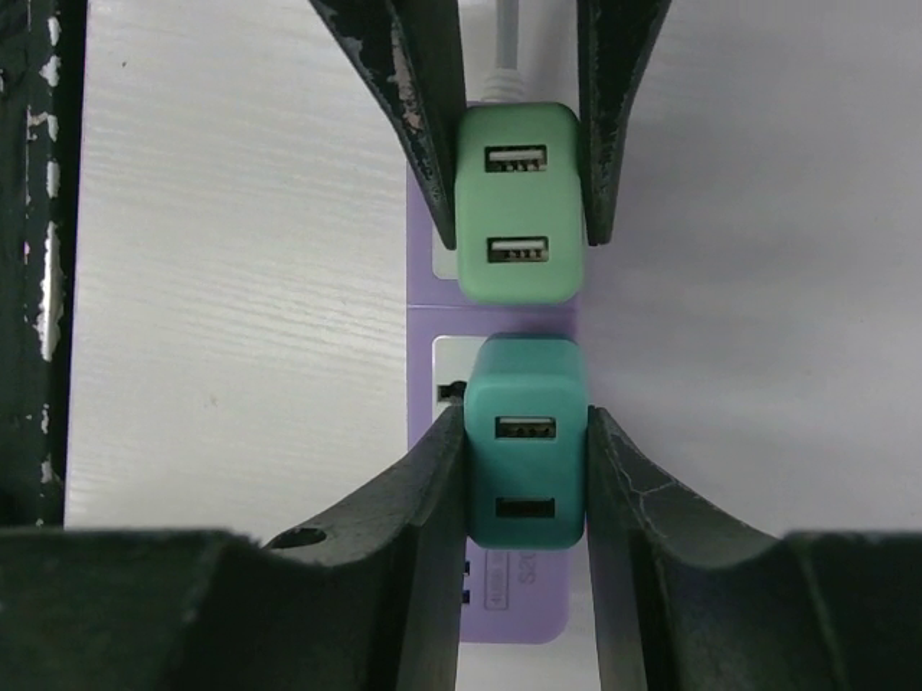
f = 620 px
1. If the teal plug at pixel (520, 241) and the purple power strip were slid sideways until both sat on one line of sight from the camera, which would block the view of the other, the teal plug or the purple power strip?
the teal plug
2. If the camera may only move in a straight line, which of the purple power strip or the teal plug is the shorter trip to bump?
the teal plug
